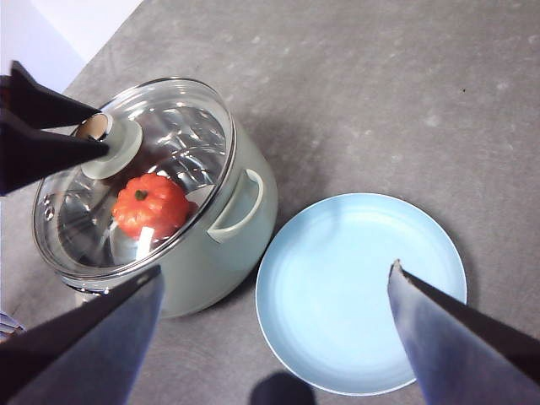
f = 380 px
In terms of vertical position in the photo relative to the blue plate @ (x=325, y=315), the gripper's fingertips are further up.
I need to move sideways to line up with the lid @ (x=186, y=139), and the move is 111 mm to the left.
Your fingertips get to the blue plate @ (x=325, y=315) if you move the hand 49 mm to the right, 173 mm down and 199 mm forward.
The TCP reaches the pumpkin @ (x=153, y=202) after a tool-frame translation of 130 mm to the left, 74 mm down and 259 mm forward.
